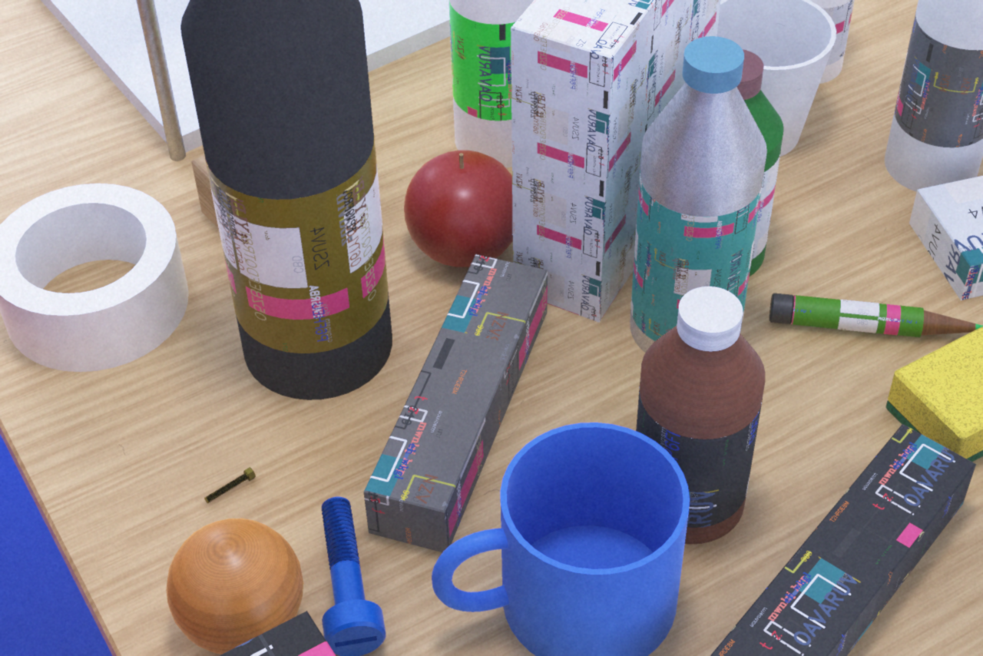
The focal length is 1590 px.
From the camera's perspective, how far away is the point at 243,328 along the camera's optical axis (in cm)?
89.4

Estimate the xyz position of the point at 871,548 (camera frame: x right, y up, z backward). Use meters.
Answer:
(0.189, -0.110, -0.792)

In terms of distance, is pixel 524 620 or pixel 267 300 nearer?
pixel 524 620

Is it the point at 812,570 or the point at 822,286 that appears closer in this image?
the point at 812,570

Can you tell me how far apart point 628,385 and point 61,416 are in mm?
323

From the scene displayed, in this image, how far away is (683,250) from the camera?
856mm

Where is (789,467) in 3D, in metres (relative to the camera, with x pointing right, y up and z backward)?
(0.163, -0.076, -0.873)

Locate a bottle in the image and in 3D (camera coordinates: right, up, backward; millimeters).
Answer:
(696, 191), at (106, 70, -824)

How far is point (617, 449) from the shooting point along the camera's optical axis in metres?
0.793

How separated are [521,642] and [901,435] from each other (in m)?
0.228

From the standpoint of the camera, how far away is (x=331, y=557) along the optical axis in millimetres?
815

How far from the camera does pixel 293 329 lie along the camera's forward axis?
0.868 meters

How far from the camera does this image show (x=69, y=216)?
37.82 inches

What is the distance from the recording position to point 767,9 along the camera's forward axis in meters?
1.037

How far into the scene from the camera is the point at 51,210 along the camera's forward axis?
953 mm

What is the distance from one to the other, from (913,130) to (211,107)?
18.01 inches

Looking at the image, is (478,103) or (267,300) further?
(478,103)

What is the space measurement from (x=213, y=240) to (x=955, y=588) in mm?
490
